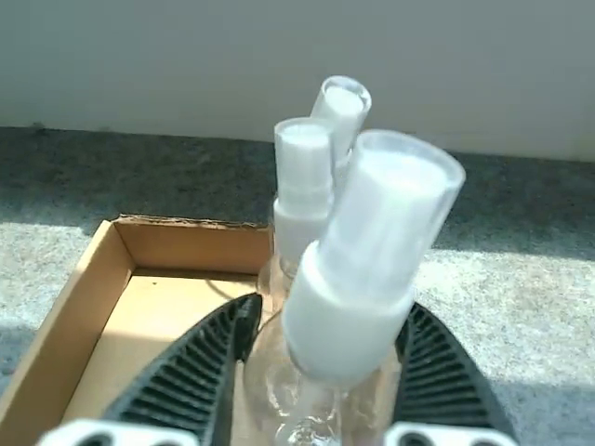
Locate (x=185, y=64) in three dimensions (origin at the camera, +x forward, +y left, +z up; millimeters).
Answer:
(322, 94, 122)

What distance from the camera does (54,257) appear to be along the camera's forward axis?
0.27 m

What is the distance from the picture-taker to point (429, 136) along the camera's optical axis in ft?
1.15

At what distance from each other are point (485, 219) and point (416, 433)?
25.6 centimetres

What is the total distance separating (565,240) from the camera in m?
0.29

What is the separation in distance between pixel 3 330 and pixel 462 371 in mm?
250

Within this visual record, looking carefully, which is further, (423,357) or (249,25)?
(249,25)

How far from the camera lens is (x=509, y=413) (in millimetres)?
209

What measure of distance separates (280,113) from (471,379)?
29.0 centimetres

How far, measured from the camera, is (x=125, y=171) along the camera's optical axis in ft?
1.09

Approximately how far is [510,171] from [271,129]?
0.20m

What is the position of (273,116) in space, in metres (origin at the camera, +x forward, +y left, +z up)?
(0.348, 0.028, 0.089)

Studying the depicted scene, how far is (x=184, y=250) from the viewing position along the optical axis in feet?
0.83

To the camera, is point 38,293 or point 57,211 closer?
point 38,293

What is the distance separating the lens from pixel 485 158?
0.35 meters

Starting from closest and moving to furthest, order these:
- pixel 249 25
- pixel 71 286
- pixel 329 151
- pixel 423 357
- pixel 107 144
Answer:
1. pixel 423 357
2. pixel 329 151
3. pixel 71 286
4. pixel 249 25
5. pixel 107 144

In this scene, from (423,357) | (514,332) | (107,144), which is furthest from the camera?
(107,144)

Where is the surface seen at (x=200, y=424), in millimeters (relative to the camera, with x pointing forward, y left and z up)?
(80, 20, -38)

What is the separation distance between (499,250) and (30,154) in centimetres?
36.9

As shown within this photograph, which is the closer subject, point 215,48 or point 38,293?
point 38,293

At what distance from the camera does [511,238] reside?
0.29 metres

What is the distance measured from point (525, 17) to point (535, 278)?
0.567 ft

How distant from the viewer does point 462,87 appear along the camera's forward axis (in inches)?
12.55
